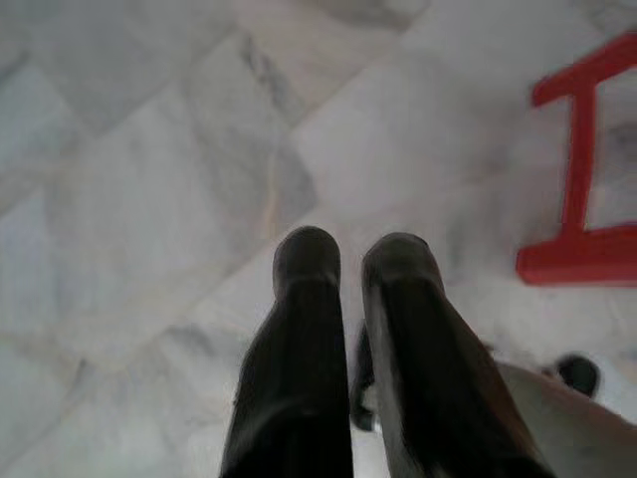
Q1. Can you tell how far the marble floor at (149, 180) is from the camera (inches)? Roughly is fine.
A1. about 27 inches

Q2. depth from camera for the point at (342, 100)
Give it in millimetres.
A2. about 683 millimetres

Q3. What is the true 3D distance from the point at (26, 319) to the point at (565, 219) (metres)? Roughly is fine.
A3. about 0.87 metres

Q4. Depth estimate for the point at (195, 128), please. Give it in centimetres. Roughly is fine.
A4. about 69 centimetres

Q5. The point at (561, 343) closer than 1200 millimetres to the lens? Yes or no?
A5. yes

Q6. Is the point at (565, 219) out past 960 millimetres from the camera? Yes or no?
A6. no

